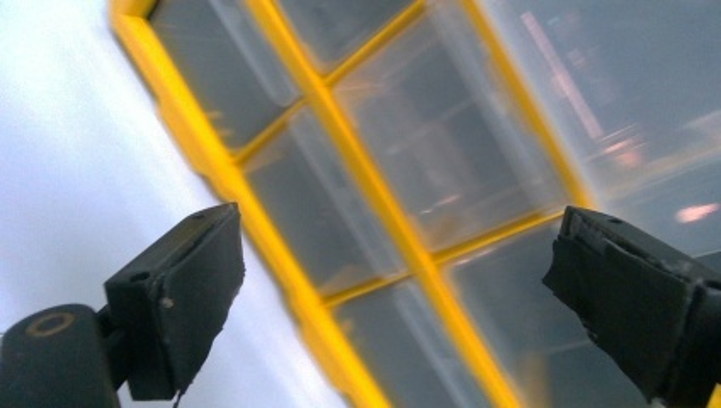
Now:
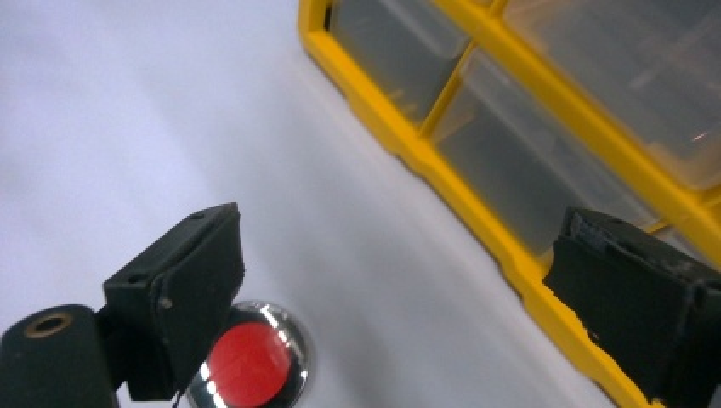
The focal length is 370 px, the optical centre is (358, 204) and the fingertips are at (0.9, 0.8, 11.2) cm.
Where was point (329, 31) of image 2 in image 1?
[150, 23]
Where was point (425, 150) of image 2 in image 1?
[235, 177]
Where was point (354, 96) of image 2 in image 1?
[167, 102]
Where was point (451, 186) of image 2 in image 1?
[254, 216]
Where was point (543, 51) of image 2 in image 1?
[355, 127]
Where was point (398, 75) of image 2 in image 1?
[224, 99]
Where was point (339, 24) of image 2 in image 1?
[164, 21]
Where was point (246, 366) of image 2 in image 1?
out of view
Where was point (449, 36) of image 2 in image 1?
[285, 86]
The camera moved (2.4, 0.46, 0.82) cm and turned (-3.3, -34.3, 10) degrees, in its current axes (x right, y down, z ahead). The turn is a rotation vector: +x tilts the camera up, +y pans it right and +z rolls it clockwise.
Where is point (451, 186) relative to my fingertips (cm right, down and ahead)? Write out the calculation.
Same point in image 1: (254, 216)
Lens distortion: small
With the camera's turn undone = (254, 216) rotated by (3.3, 34.3, -10) degrees = (483, 192)
Disparity in x = 483 − 451 = 32 px
Pixels from centre = 483 − 358 = 125 px
Depth = (focal length × move right − pixels from centre × move ahead) / disparity = (370 × 2.4 − 125 × 0.82) / 32 = (888 − 102.5) / 32 = 785.5 / 32 = 24.5 cm
Right of the camera = (x − centre x) × depth / focal length = (451 − 358) × 24.5 / 370 = 6.2 cm
Down from the camera = (y − centre y) × depth / focal length = (186 − 204) × 24.5 / 370 = -1.2 cm
Offset = (right, down, depth) − fingertips = (6.2, -1.2, 24.5) − (0.9, 0.8, 11.2) = (5.3, -2.0, 13.3) cm
Would the fingertips close on that exact spot? no
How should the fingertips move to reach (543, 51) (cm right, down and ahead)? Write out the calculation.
Same point in image 1: (355, 127)
Lens distortion: small
With the camera's turn undone = (355, 127) rotated by (3.3, 34.3, -10) degrees = (586, 67)
Disparity in x = 586 − 543 = 43 px
Pixels from centre = 586 − 358 = 228 px
Depth = (focal length × move right − pixels from centre × move ahead) / disparity = (370 × 2.4 − 228 × 0.82) / 43 = (888 − 186.96) / 43 = 701.04 / 43 = 16.3 cm
Right of the camera = (x − centre x) × depth / focal length = (543 − 358) × 16.3 / 370 = 8.2 cm
Down from the camera = (y − centre y) × depth / focal length = (51 − 204) × 16.3 / 370 = -6.7 cm
Offset = (right, down, depth) − fingertips = (8.2, -6.7, 16.3) − (0.9, 0.8, 11.2) = (7.3, -7.5, 5.1) cm
Would the fingertips close on that exact spot? no
